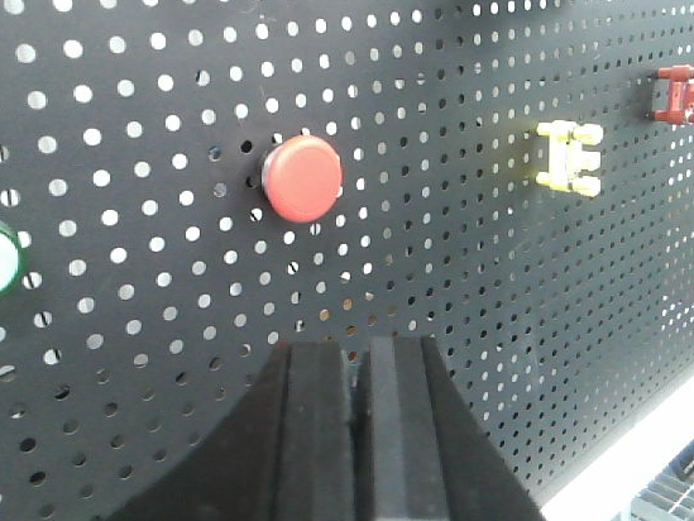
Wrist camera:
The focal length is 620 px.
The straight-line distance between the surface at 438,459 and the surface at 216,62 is 22.1 cm.
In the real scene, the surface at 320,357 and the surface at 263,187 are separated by 16.9 cm, point to point.
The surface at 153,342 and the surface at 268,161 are 9.2 cm apart.
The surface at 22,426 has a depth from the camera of 24.9 cm.
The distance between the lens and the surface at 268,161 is 26.5 cm.
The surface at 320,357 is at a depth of 10.7 cm.
